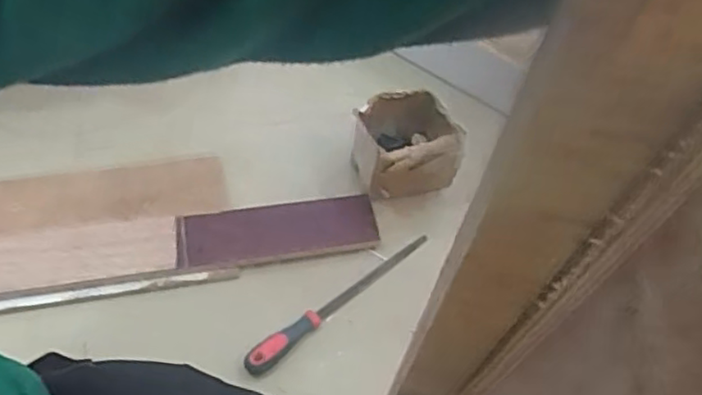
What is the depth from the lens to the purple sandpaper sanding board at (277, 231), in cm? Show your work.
Edges: (176, 246), (376, 221)
Actual size parallel to the image plane ~ 27.7 cm
Size in pixels = sqrt((376 - 176)**2 + (246 - 221)**2) = 202 px
Focal length ~ 650 px
Distance from the camera = focal length * actual size / size in pixels = 650 * 27.7 / 202 = 89.1 cm
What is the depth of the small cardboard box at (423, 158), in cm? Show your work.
Edges: (353, 144), (464, 144)
Actual size parallel to the image plane ~ 16.2 cm
Size in pixels = 464 - 353 = 111 px
Distance from the camera = focal length * actual size / size in pixels = 650 * 16.2 / 111 = 94.9 cm
